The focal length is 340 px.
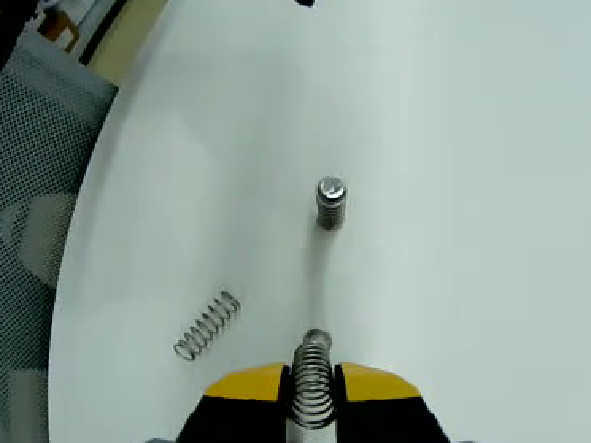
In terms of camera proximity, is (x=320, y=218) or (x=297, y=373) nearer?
(x=297, y=373)

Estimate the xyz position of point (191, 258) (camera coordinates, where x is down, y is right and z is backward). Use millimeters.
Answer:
(25, -71, -221)

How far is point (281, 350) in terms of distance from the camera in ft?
0.658

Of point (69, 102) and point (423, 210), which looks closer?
point (423, 210)

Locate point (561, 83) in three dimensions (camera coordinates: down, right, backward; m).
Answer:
(-0.133, 0.257, -0.228)

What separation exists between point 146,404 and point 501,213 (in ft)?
0.944

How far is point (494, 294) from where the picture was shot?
194 mm

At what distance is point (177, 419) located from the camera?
19.3 cm

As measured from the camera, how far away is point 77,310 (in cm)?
22.0

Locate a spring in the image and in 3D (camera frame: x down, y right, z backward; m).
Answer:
(310,385), at (0.056, 0.005, -0.105)

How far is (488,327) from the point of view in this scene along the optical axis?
0.189 meters

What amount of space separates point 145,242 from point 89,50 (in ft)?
5.196

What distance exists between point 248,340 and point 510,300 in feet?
0.586

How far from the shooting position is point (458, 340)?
189mm

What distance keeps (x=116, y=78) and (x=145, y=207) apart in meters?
1.336

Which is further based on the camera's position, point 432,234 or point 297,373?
point 432,234

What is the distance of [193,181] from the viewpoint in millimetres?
235

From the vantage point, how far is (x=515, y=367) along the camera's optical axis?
0.586ft
